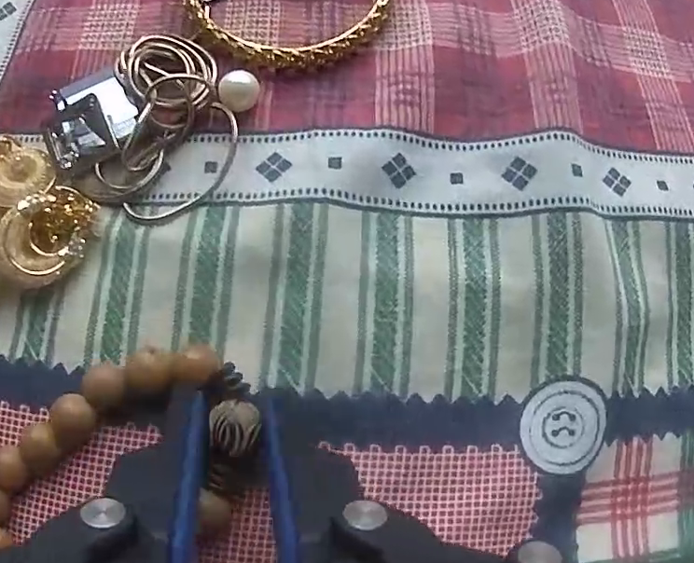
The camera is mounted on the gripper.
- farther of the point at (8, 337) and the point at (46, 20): point at (46, 20)
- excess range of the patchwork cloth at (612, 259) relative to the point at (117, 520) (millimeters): 70
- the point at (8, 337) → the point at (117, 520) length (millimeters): 83
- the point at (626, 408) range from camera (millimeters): 133
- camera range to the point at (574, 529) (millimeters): 125
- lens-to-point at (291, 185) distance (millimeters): 144
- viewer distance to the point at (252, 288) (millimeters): 137
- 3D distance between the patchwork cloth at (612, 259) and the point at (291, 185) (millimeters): 88
